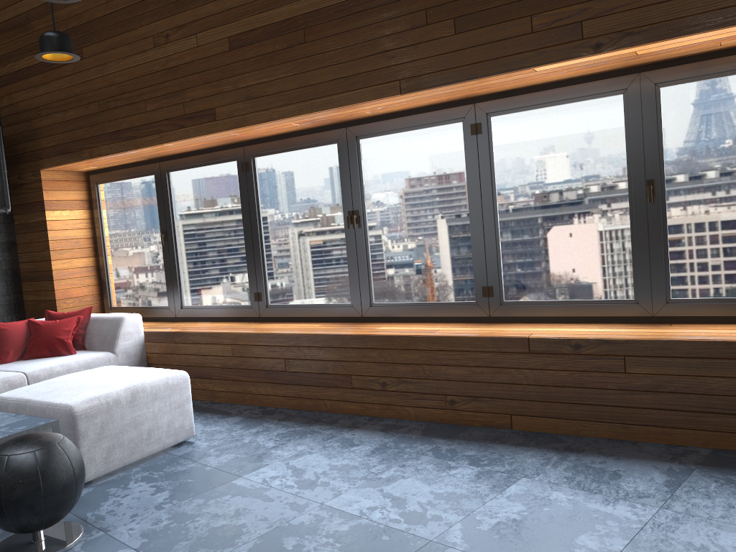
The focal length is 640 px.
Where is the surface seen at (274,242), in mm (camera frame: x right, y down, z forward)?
(-726, -249, 4937)

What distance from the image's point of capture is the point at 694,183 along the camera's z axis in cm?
341

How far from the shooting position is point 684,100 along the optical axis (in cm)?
340

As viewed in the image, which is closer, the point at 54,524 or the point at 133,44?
the point at 54,524

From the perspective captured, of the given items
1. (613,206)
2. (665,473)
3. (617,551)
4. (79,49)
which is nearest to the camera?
(617,551)

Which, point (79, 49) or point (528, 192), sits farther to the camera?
point (79, 49)

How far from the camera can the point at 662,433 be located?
10.4ft

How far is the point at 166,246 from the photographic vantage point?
18.2 ft

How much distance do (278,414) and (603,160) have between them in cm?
260

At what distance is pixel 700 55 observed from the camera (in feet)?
10.9

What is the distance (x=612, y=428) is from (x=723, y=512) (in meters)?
0.88

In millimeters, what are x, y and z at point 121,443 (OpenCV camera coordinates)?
(-1322, 904, 3423)

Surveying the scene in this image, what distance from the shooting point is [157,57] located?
15.5ft

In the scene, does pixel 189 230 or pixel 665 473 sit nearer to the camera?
pixel 665 473

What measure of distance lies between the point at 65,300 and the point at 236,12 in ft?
10.1

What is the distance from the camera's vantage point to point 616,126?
358 cm

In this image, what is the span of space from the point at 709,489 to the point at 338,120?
308 cm

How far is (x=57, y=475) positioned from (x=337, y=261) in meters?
2.52

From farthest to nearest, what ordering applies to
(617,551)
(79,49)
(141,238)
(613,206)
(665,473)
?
(141,238), (79,49), (613,206), (665,473), (617,551)

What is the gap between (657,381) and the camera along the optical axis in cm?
317

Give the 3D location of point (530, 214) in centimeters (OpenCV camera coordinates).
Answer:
(99, -37, 389)

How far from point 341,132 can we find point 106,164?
7.91 ft

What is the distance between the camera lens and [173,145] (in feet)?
16.0
